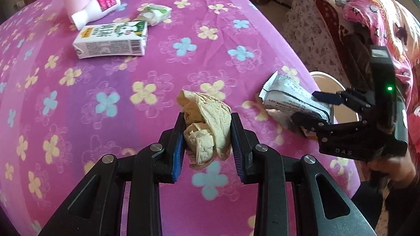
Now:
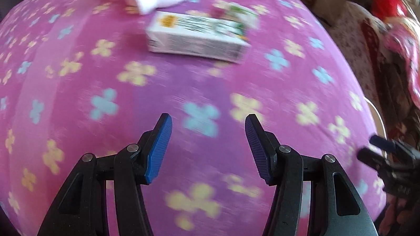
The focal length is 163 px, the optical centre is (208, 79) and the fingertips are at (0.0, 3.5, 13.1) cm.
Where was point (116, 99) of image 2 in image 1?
[57, 98]
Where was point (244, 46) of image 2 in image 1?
[137, 40]
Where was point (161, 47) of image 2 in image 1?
[84, 54]
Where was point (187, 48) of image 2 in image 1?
[101, 51]
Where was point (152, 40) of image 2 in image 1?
[78, 50]
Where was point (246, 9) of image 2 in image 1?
[160, 7]
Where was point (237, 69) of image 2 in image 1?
[141, 61]
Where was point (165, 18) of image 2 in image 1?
[85, 31]
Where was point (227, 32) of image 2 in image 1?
[126, 31]
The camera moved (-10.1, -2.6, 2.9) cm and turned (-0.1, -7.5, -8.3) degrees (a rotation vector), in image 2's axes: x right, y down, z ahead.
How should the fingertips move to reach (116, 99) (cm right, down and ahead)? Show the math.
Same point in image 1: (57, 98)
Lens distortion: too large to triangulate
Estimated depth ≈ 16.1 cm
Right of the camera ≈ -10.3 cm
Down from the camera ≈ 2.3 cm
From the fingertips = (right, down, depth) − fingertips = (-10.3, 2.3, 16.1) − (0.0, 3.5, 13.1) = (-10.3, -1.2, 3.0) cm
If I closed now, would that point be between the fingertips? no
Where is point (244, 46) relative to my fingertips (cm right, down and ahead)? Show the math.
Same point in image 1: (137, 40)
Lens distortion: too large to triangulate
Estimated depth ≈ 18.7 cm
Right of the camera = (x − centre x) × depth / focal length = (244 − 208) × 18.7 / 163 = 4.1 cm
Down from the camera = (y − centre y) × depth / focal length = (46 − 79) × 18.7 / 163 = -3.8 cm
From the fingertips = (right, down, depth) − fingertips = (4.1, -3.8, 18.7) − (0.0, 3.5, 13.1) = (4.1, -7.3, 5.6) cm
If I closed now, would that point be between the fingertips? no
